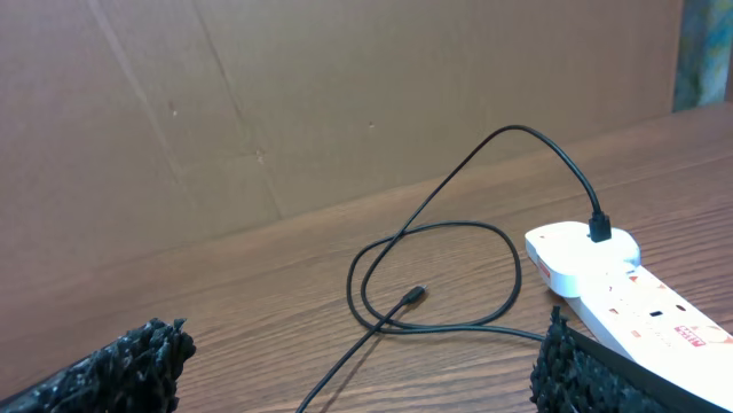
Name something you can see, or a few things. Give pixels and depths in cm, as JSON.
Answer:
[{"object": "brown cardboard wall", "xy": [288, 104], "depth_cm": 57.9}]

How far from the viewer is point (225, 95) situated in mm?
572

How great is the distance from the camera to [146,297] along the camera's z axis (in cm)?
54.1

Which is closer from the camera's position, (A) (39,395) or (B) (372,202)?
(A) (39,395)

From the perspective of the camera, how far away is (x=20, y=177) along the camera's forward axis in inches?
24.40

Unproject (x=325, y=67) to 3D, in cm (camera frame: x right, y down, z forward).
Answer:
(-5.6, -20.6, 55.7)

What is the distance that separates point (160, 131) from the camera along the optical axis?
0.59 m

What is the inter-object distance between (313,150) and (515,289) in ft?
1.26

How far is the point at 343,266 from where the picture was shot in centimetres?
46.8

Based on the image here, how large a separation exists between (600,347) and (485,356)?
0.799 ft

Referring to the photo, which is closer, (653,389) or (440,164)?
(653,389)

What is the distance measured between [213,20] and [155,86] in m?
0.14

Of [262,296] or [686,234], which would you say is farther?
[262,296]

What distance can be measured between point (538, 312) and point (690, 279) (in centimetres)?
12.4

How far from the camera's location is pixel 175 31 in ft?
1.75

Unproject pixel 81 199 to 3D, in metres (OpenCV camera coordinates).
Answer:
(-0.487, -0.009, 0.637)

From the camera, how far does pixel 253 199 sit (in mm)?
642

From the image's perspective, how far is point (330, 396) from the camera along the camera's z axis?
304 mm
